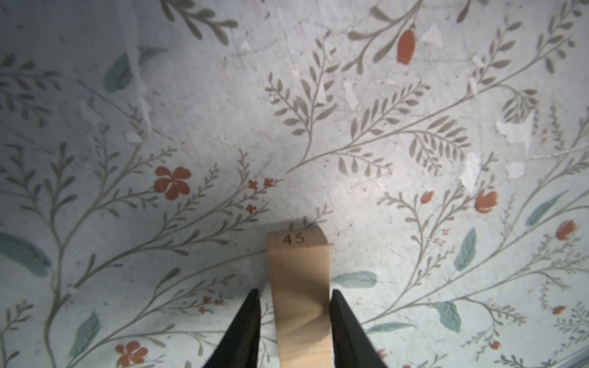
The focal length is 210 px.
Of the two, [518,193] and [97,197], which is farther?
[518,193]

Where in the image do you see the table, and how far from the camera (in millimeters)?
(191, 96), 73 millimeters

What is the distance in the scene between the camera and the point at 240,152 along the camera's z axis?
0.08 meters

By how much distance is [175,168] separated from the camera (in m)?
0.08

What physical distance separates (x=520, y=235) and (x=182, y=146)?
169 mm

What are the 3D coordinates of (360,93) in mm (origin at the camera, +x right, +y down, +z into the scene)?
(26, -32, 79)

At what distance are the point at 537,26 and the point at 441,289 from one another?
0.386 ft

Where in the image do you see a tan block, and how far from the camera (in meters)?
(297, 255), 0.079 meters

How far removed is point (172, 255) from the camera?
0.291 feet

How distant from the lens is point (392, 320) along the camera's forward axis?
0.377ft

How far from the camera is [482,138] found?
91 millimetres

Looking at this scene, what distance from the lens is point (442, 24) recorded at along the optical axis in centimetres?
7.6

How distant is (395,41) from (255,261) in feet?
0.33

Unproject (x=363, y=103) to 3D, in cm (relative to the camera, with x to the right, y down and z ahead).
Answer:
(2.7, -2.9, 8.0)

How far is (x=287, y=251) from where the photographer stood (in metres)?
0.08

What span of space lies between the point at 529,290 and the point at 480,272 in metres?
0.04

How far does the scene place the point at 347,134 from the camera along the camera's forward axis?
8.3 cm

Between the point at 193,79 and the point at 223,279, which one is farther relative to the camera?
the point at 223,279
